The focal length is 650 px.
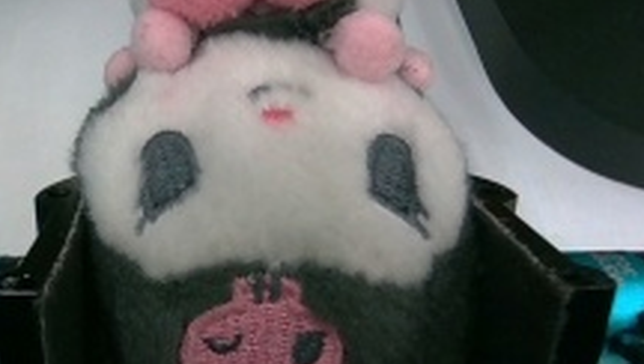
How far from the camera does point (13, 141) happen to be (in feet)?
0.90

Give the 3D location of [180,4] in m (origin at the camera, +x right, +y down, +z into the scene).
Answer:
(-0.016, -0.019, 0.070)

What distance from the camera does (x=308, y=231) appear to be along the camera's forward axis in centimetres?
6.4

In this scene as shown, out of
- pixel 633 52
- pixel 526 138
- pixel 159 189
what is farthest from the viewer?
pixel 633 52

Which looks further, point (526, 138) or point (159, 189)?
point (526, 138)

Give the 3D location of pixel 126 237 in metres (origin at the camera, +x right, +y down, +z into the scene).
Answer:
(-0.020, 0.006, 0.064)

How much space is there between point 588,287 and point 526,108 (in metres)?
0.25

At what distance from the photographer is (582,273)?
7.1 cm

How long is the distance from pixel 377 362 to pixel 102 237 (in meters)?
0.03

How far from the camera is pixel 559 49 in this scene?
1.116 ft

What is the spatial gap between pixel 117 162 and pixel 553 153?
267 millimetres

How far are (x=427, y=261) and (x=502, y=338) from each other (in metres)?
0.02

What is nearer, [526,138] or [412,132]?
[412,132]

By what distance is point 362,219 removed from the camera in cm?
6.6

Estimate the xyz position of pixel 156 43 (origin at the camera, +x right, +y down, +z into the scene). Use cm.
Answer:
(-1.8, -1.5, 6.9)

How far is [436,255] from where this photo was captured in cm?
7.0

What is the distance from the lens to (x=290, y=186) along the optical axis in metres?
0.07

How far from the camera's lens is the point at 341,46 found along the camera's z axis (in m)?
0.07

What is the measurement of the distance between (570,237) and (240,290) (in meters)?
0.24

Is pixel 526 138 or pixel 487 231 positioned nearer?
pixel 487 231

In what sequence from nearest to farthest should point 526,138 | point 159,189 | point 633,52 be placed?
1. point 159,189
2. point 526,138
3. point 633,52

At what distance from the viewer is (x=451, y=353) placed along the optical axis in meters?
0.07

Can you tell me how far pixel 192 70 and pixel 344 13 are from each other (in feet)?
0.06
